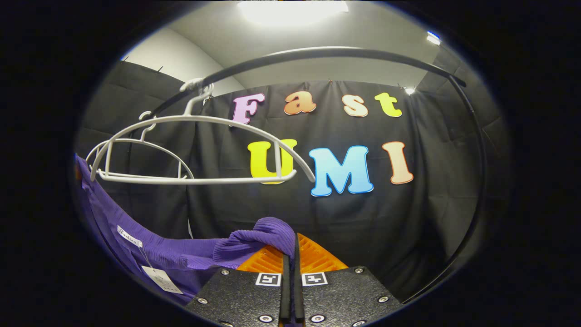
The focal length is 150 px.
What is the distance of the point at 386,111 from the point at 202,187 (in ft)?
4.87

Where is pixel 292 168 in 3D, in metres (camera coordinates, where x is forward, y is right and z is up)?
(0.888, 0.011, -0.013)

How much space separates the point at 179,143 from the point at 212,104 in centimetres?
53.2

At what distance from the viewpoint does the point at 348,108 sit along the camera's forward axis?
35.19 inches

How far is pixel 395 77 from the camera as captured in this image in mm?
1681

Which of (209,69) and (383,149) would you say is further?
(209,69)

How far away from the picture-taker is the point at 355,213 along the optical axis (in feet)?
2.46

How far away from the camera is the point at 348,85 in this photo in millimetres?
935

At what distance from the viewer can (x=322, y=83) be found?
0.98m

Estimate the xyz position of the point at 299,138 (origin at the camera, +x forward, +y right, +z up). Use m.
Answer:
(0.919, 0.053, 0.209)

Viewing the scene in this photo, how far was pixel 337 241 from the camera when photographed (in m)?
0.72

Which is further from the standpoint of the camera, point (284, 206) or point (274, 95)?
point (274, 95)

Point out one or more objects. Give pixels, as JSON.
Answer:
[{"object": "garment", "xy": [181, 259]}, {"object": "white tag", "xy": [160, 279]}, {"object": "curved rail", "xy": [340, 52]}]

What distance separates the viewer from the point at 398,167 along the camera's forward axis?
0.76m

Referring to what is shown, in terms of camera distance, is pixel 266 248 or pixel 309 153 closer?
pixel 266 248

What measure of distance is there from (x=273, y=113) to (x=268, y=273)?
106.4cm

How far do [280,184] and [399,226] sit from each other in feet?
2.81

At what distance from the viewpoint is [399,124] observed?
801 millimetres
